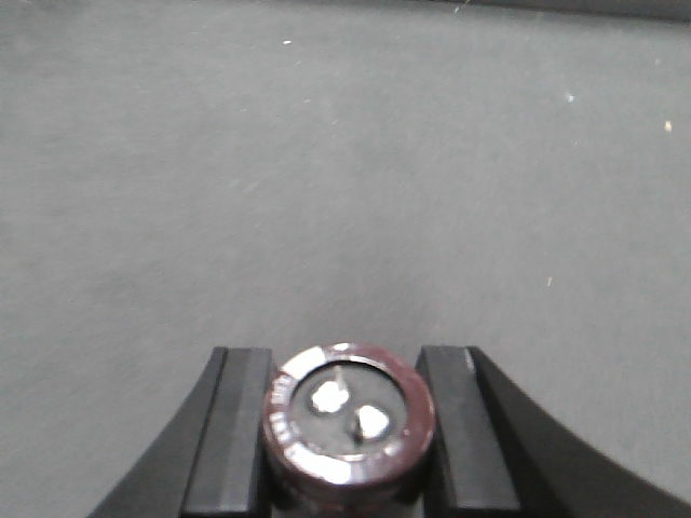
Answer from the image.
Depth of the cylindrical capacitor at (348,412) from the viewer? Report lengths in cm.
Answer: approx. 9.0 centimetres
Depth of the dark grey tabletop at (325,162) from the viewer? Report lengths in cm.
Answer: approx. 49.6 centimetres
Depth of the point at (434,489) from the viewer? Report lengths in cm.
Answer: approx. 8.5 centimetres
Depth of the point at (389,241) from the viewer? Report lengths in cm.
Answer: approx. 44.0 centimetres
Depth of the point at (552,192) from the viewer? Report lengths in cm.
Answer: approx. 49.3 centimetres
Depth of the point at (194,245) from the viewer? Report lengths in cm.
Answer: approx. 42.2 centimetres
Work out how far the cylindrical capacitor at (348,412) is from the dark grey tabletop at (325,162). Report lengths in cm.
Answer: approx. 41.9 centimetres
